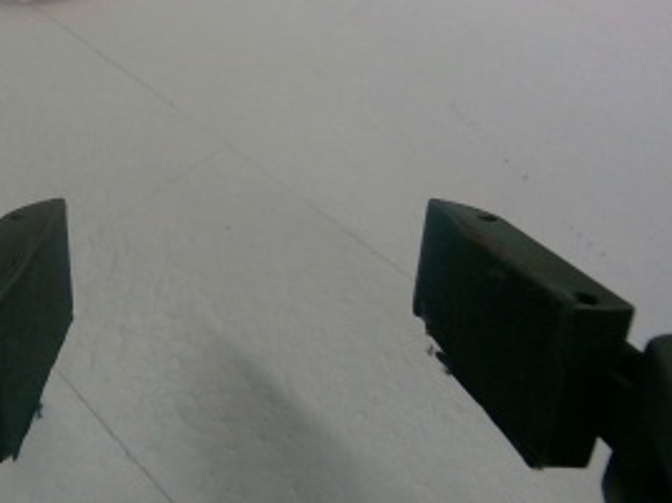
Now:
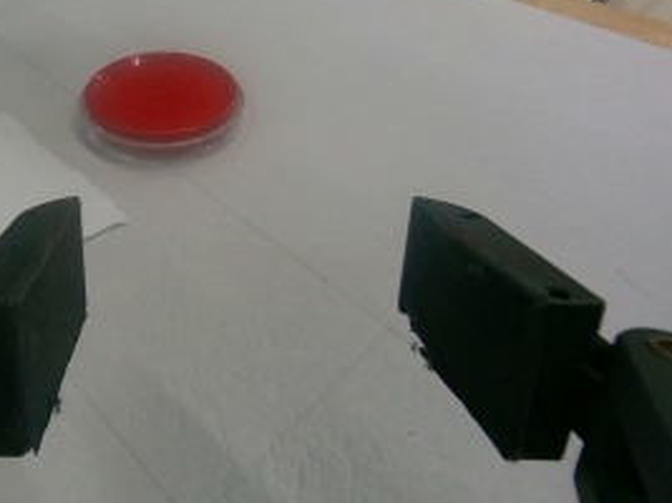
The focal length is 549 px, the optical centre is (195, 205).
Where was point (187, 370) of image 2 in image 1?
[19, 177]
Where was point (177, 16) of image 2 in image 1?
out of view
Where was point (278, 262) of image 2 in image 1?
[127, 88]
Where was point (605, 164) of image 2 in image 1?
[461, 18]
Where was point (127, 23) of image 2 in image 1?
out of view
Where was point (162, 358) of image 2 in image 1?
out of view
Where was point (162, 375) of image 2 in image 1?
out of view
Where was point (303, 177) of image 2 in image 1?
[167, 17]
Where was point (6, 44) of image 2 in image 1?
out of view
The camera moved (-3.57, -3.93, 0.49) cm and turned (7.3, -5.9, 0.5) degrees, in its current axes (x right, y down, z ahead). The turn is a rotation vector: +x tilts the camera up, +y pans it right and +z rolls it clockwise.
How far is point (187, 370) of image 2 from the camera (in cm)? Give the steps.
Match in image 1: (19, 177)
Lens distortion: small
With the camera's turn undone = (19, 177) rotated by (-7.3, 5.9, -0.5) degrees = (79, 248)
Parallax in y = 248 - 370 = -122 px
Pixels from centre = 248 - 205 = 43 px
Depth = (focal length * move down - pixels from centre * move ahead) / parallax = (549 * (-3.93) - 43 * 0.49) / (-122) = (-2157.57 - 21.07) / (-122) = -2178.64 / (-122) = 17.9 cm
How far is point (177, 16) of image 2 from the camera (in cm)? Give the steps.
Match in image 1: out of view, so can't triangulate
Depth: about 36.2 cm
